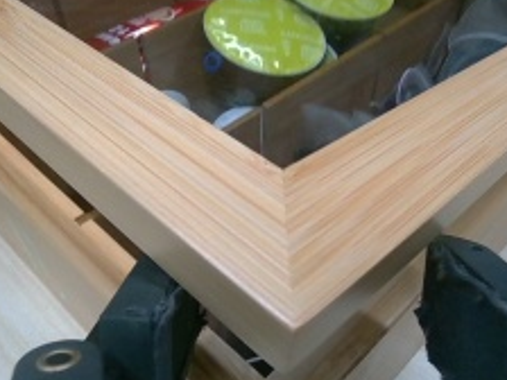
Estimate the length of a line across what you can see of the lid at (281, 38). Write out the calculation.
Actual span: about 5.3 cm
Edges: (205, 13), (323, 53)
Span in the image = sqrt((323 - 205)^2 + (53 - 13)^2) = 125 px
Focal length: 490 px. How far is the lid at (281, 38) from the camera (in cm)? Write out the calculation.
Depth = focal length * actual span / span in the image = 490 * 5.3 / 125 = 20.8 cm
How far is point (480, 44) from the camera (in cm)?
19.9
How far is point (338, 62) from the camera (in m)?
0.185
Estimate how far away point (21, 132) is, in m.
0.106
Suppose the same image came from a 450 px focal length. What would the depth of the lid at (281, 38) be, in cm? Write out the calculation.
Depth = focal length * actual span / span in the image = 450 * 5.3 / 125 = 19.1 cm
